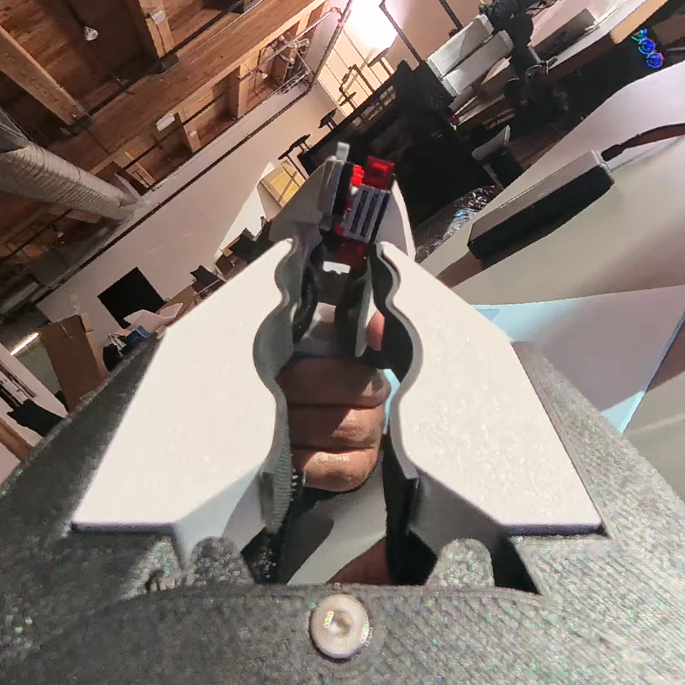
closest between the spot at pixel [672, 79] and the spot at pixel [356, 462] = spot at pixel [356, 462]
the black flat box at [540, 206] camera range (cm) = 40.6
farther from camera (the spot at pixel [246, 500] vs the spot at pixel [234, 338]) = spot at pixel [234, 338]
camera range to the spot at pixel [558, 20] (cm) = 126.1
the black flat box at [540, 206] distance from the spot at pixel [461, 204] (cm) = 77.6
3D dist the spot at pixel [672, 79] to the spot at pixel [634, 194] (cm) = 25.2
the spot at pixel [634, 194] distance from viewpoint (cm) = 34.7
